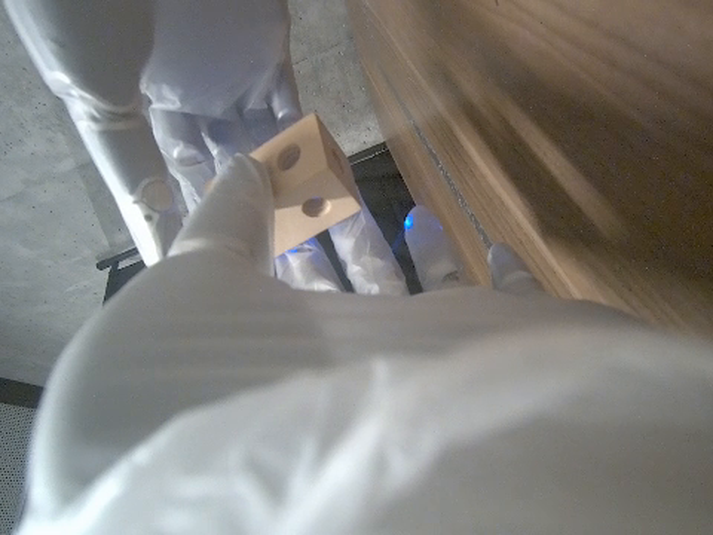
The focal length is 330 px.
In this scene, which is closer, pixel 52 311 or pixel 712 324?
pixel 712 324

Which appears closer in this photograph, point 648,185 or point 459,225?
point 648,185

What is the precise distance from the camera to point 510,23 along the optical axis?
0.155 metres

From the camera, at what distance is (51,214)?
878 millimetres

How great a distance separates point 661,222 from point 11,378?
184.4cm

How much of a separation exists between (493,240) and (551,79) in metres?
0.164

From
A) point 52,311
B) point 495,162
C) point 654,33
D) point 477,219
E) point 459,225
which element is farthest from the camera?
point 52,311

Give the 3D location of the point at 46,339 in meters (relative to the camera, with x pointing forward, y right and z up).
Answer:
(1.201, -1.032, -0.225)

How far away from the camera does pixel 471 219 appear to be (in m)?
0.335

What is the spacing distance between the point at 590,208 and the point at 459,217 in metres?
0.238

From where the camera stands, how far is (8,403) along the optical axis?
1.285 m

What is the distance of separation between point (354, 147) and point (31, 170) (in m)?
0.727

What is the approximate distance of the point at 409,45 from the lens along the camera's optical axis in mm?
338

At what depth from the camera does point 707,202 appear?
8.9cm

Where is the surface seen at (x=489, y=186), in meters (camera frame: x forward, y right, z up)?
(0.255, 0.106, 0.059)

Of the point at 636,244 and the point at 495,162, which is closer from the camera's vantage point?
the point at 636,244

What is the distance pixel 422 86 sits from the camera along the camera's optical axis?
13.39 inches

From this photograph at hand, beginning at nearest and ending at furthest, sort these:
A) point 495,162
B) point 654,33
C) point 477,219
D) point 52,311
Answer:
point 654,33 → point 495,162 → point 477,219 → point 52,311

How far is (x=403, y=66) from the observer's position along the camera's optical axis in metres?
0.389

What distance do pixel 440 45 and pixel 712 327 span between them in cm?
24.0

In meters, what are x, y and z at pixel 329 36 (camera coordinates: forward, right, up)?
(0.732, -0.056, 0.457)

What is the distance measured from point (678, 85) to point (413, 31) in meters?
0.271

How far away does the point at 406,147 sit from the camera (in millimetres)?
567
